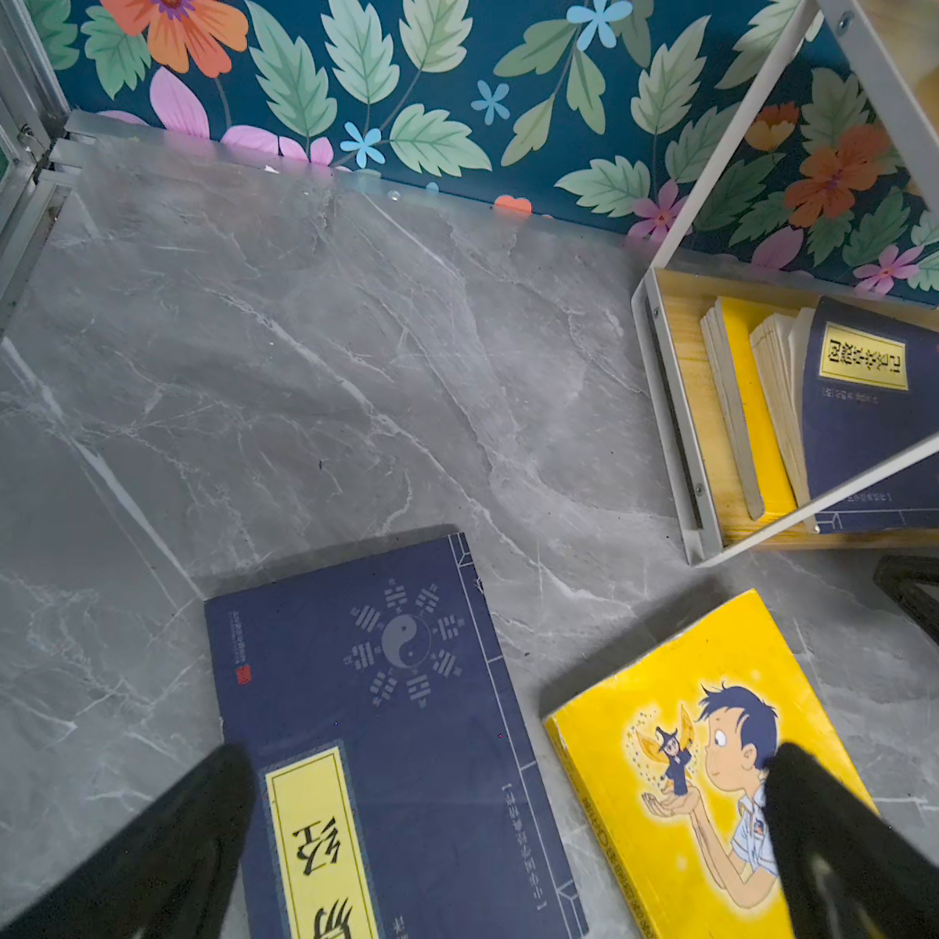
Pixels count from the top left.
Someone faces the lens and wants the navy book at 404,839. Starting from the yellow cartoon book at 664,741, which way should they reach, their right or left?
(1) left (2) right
(2)
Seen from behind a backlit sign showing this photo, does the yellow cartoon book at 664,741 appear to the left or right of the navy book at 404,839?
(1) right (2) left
(2)
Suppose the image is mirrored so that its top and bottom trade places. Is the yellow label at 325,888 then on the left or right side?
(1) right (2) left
(2)
